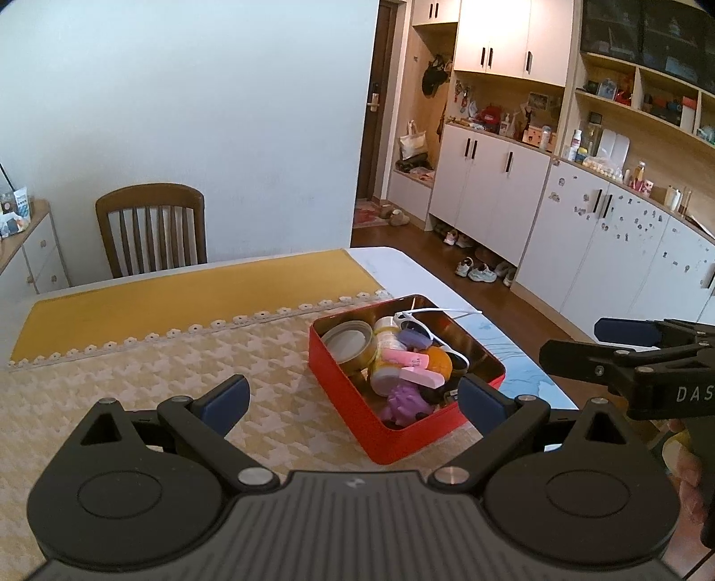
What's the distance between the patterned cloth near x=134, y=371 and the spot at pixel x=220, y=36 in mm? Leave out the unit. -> 1103
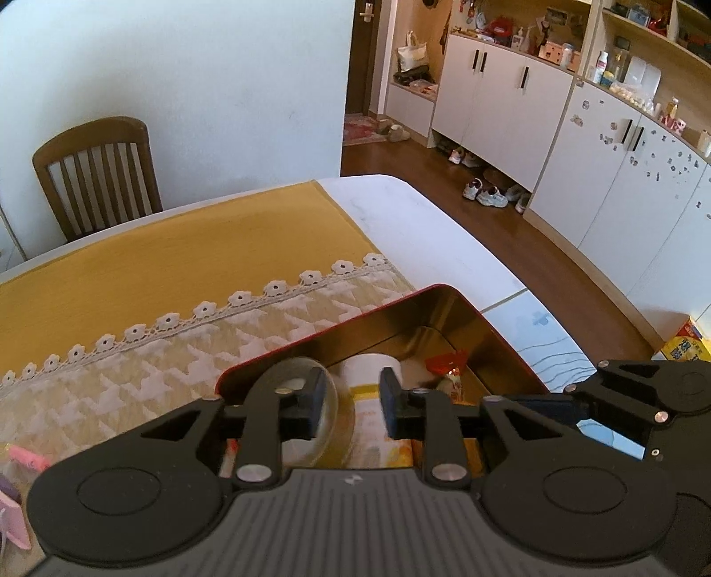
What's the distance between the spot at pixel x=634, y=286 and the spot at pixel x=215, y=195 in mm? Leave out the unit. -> 1996
